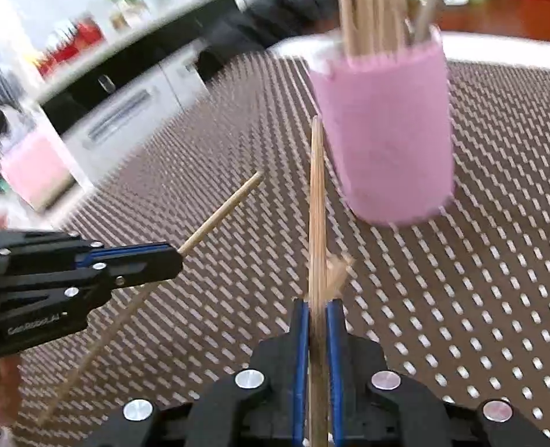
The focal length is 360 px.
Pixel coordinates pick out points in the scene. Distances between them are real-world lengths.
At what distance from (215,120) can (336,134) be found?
0.283 meters

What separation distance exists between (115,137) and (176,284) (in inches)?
40.58

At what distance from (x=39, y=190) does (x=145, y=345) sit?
109.34 inches

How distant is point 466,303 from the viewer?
16.8cm

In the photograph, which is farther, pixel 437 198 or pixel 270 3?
pixel 270 3

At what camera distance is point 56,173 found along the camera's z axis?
2.433 metres

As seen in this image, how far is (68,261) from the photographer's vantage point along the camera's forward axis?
7.23 inches

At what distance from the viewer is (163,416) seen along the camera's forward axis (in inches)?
2.85

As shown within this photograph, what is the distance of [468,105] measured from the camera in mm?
291

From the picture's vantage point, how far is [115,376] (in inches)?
8.58

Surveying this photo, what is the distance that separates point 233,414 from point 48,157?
2.937 meters

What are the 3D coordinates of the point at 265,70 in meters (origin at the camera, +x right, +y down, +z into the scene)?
(-0.018, -0.239, 0.527)

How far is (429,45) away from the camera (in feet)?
0.511

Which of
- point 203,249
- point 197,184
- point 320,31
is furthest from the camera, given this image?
point 320,31

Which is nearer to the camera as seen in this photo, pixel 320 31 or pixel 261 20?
pixel 320 31

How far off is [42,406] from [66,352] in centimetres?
5.3

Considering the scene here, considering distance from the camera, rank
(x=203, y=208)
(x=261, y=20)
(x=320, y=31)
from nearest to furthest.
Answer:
(x=203, y=208) < (x=320, y=31) < (x=261, y=20)

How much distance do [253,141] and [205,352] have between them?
231 mm

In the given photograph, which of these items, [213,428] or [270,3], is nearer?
[213,428]

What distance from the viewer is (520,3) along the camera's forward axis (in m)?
0.497

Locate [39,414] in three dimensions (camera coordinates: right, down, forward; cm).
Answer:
(-19.5, 15.1, 21.3)

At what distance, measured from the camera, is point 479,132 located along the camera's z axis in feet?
0.850

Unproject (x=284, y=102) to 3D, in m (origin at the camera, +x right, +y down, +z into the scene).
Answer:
(0.009, -0.146, 0.419)
